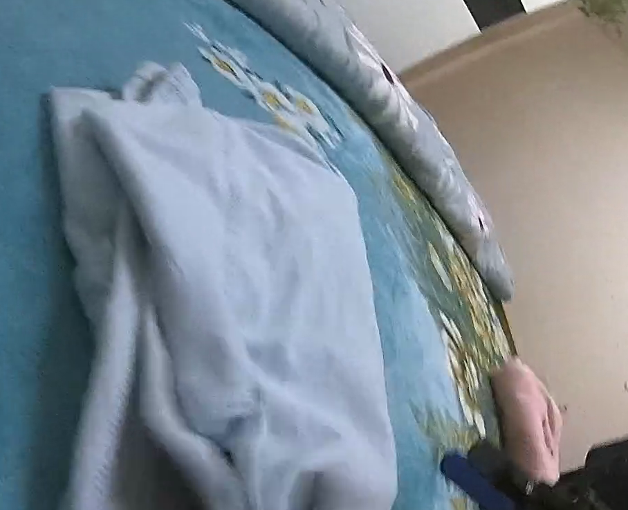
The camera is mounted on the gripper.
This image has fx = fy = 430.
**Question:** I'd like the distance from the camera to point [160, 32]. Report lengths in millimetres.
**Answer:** 306 millimetres

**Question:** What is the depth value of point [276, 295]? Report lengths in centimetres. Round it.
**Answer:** 17 centimetres

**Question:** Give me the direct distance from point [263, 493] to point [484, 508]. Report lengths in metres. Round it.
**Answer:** 0.19 metres

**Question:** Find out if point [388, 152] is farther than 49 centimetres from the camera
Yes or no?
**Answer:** Yes

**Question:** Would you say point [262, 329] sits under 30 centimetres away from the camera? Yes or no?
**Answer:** Yes

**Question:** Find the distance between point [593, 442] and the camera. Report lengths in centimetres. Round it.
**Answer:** 171 centimetres

